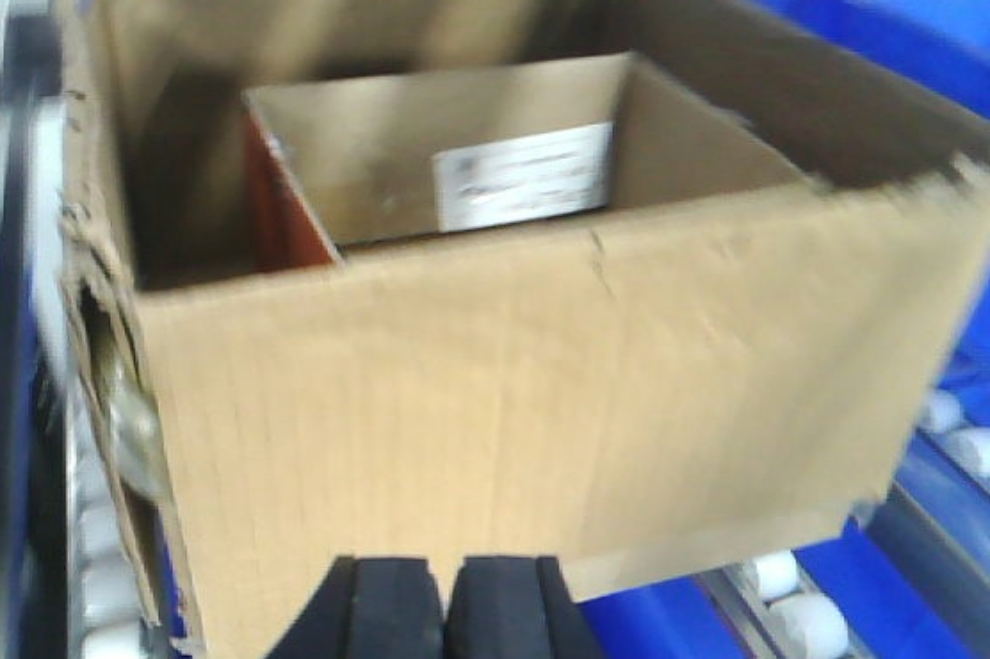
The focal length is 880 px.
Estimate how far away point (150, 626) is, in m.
0.34
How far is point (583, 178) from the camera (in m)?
0.50
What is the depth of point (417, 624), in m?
0.10
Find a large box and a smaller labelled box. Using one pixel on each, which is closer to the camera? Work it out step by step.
Large box: at (556, 403), depth ≈ 29.7 cm
Smaller labelled box: at (467, 154), depth ≈ 46.8 cm
Comparison: 29.7 < 46.8
Closer to the camera: large box
